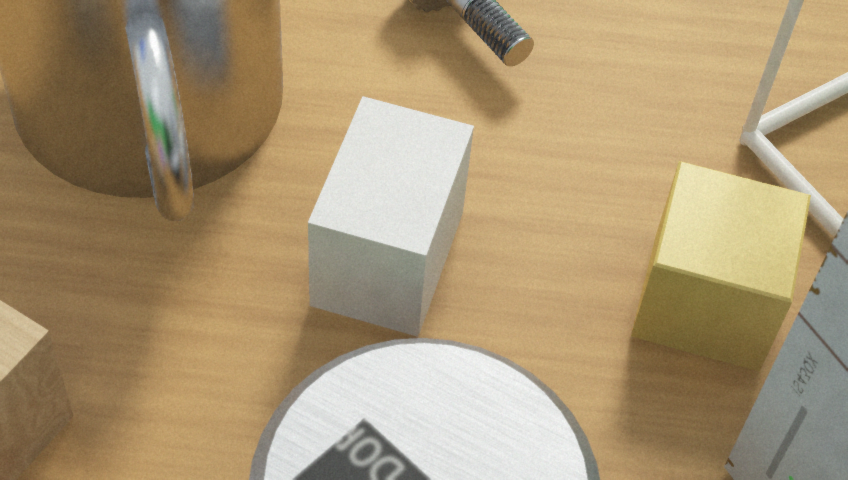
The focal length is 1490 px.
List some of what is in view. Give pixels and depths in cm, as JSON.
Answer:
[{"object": "mug", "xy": [98, 97], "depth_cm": 40.2}]

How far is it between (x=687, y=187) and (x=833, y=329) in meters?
0.090

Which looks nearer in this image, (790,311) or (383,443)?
(383,443)

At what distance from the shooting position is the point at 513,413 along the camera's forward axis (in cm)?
36.4

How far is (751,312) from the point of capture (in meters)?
0.394

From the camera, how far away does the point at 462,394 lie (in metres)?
0.366

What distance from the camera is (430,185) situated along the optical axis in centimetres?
39.6

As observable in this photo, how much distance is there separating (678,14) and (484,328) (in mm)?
142

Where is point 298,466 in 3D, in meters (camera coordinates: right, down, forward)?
(-0.030, 0.054, 0.353)

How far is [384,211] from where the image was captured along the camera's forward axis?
391 mm

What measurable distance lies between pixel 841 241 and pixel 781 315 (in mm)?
87

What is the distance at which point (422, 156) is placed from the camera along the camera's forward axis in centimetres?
40.2

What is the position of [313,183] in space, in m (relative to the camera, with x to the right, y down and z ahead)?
(-0.033, -0.017, 0.445)

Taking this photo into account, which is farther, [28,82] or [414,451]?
[28,82]

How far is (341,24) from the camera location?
19.03 inches

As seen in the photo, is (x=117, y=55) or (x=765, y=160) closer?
(x=117, y=55)

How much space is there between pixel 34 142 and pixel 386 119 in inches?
4.24

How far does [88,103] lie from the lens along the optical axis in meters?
0.405
